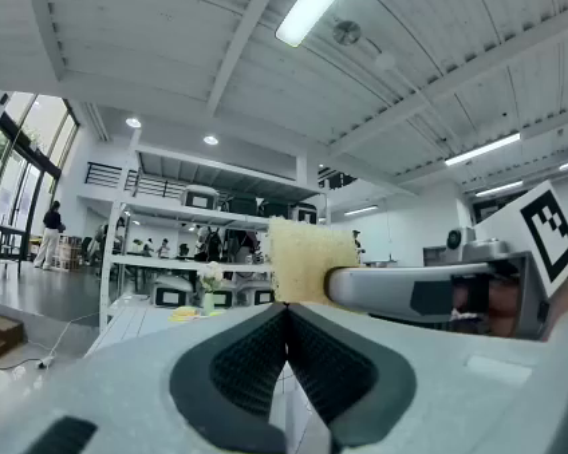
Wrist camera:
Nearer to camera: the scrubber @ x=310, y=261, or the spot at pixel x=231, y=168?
The scrubber @ x=310, y=261.
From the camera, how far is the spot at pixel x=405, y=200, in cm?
Roughly 494 cm.
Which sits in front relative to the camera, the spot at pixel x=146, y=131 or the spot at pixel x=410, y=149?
The spot at pixel x=410, y=149.
